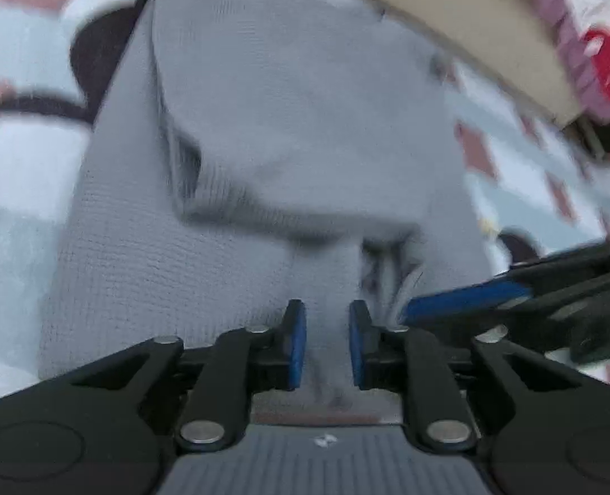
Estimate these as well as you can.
The point at column 314, row 89 has a depth from the camera of 25 centimeters.
Between the point at column 400, row 436 and the point at column 494, row 66, the one more in the foreground is the point at column 400, row 436.
distance from the point at column 494, row 66 to the point at column 186, row 252 is roughly 57 centimeters
The distance separating the point at column 400, row 436 and the point at column 37, row 96 is roughly 21 centimeters.
